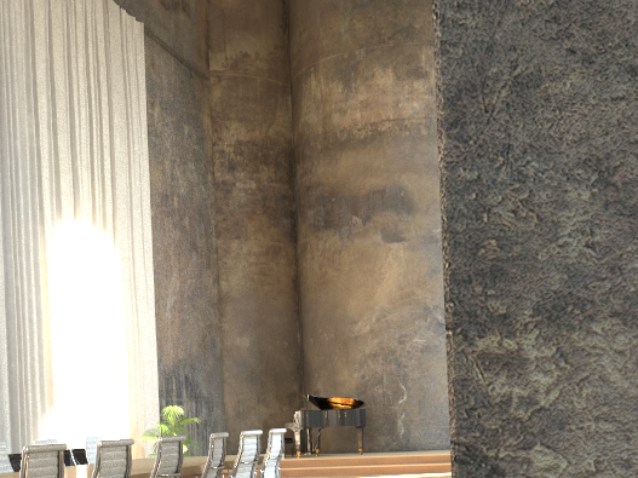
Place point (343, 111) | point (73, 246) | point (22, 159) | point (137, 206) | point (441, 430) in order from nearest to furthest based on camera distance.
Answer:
point (22, 159), point (73, 246), point (137, 206), point (441, 430), point (343, 111)

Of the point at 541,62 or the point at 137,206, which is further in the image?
the point at 137,206

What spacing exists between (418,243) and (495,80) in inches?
856

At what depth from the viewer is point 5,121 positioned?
51.5 feet

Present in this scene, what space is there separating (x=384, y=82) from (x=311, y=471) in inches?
337

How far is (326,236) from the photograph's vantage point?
2389 centimetres

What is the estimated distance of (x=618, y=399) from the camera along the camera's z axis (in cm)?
121

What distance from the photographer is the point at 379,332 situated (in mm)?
22815

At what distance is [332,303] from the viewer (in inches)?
928

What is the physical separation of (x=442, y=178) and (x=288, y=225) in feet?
79.0

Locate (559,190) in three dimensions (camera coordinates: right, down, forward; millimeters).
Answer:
(280, -54, 1267)

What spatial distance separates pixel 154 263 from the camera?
2080cm

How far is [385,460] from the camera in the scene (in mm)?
20175

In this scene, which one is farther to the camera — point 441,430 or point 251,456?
point 441,430

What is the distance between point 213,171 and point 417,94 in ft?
15.8

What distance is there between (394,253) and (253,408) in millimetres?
4745

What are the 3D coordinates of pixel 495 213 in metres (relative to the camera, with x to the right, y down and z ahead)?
(0.21, -0.03, 1.28)

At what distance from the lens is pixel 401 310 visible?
897 inches

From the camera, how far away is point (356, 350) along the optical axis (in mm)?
23003

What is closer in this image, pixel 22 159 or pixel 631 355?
pixel 631 355

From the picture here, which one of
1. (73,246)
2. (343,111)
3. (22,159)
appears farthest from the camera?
(343,111)

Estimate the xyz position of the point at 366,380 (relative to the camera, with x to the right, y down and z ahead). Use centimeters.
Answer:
(102, 303, 2279)

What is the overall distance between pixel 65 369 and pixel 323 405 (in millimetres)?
6958
